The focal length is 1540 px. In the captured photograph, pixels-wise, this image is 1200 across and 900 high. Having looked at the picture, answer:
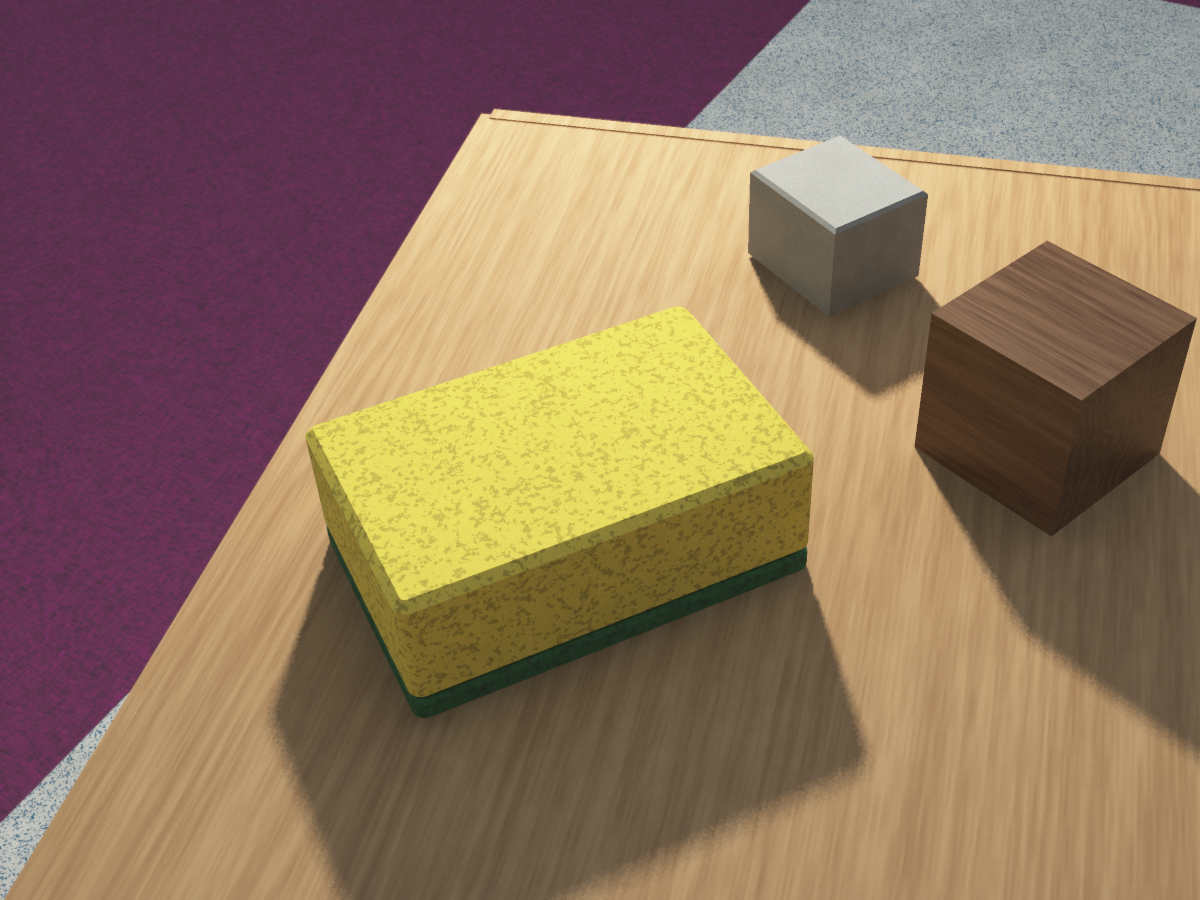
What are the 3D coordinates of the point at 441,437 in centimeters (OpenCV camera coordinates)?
(-3.4, -0.3, 33.5)

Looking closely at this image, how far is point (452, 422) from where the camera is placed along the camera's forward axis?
33.9cm

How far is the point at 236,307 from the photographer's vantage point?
2.472 metres

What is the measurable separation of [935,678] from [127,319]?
7.556 feet

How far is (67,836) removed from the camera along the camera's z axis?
306 mm

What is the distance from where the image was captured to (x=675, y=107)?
287.0 centimetres

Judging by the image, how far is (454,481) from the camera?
1.066 feet

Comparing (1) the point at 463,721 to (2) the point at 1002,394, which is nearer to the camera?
(1) the point at 463,721

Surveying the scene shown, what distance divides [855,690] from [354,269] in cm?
228.3

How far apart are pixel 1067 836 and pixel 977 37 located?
1.394 meters

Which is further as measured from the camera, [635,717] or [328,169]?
[328,169]

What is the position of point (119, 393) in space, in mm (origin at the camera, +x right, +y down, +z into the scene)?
(-724, -85, 2326)

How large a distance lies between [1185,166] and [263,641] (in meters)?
1.232

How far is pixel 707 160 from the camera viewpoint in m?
0.478

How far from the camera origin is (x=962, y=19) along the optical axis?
1.596 m

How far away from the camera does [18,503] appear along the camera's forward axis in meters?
2.158

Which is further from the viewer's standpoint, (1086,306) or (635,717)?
(1086,306)
